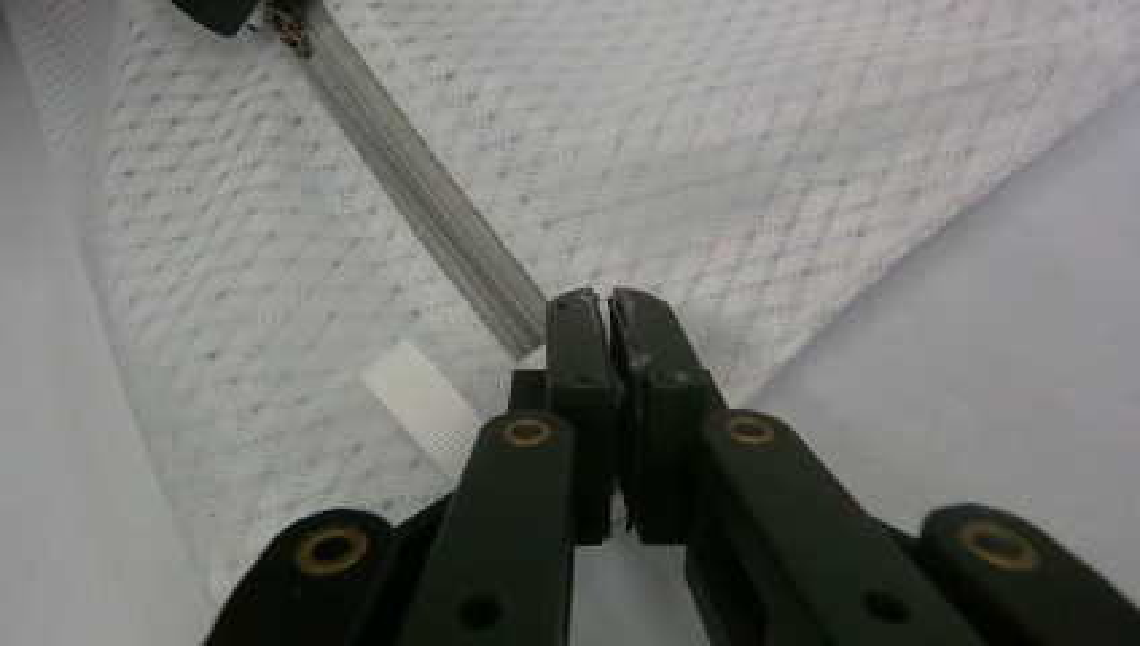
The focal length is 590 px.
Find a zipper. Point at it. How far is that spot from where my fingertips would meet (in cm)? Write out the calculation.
Where the fingertips would meet: pixel (615, 356), depth ≈ 11.2 cm
Zipper: pixel (415, 173), depth ≈ 13.5 cm
Ahead = object depth − fingertip depth = 13.5 − 11.2 = 2.3 cm
Right of the fingertips ≈ -4.4 cm
Down from the fingertips ≈ -4.1 cm
Distance = √(ahead² + right² + down²) = √(2.3² + (-4.4)² + (-4.1)²) = 6.4 cm
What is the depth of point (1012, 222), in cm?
11.6
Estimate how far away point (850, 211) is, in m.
0.119
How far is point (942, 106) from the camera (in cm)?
12.4
